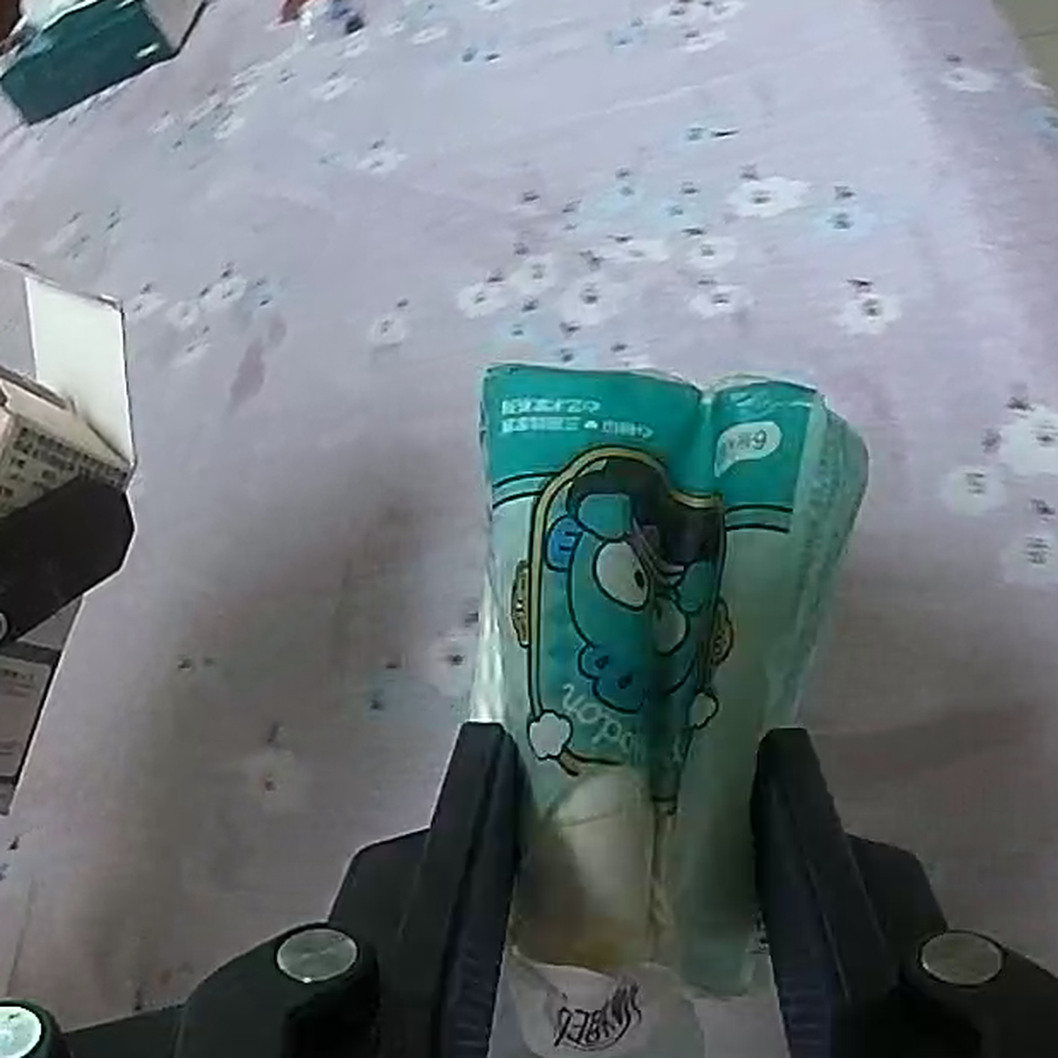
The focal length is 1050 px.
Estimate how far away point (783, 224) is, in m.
0.359
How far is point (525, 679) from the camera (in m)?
0.112
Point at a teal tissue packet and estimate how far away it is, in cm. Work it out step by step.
Pixel: (665, 523)
Endpoints: (644, 963), (678, 380)
Apparent size = √((678 − 644)² + (963 − 380)²) = 584 px
Actual size ≈ 6.7 cm
Depth = focal length × actual size / apparent size = 1050 × 6.7 / 584 = 12.0 cm
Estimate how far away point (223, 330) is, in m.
0.426
